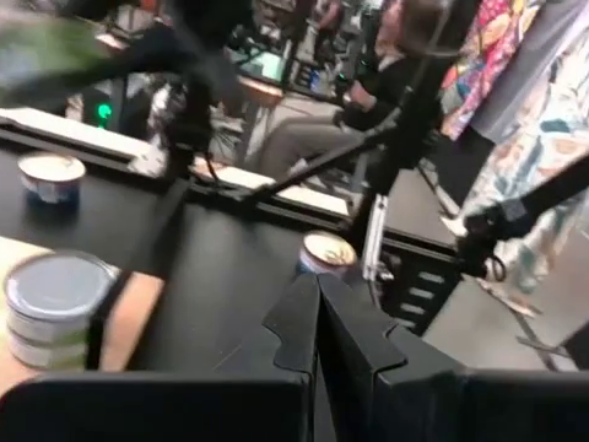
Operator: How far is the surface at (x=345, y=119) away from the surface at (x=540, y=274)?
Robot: about 1.60 metres
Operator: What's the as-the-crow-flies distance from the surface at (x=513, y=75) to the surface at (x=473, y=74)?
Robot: about 0.39 metres
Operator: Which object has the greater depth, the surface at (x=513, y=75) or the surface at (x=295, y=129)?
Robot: the surface at (x=513, y=75)
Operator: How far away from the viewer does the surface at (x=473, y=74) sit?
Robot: about 3.72 metres
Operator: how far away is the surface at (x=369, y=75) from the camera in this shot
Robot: about 1.96 metres
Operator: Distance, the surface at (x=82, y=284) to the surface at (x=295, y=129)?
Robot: about 1.98 metres
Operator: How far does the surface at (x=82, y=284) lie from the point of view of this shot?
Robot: about 0.34 metres
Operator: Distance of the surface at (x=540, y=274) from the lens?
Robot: about 2.51 metres
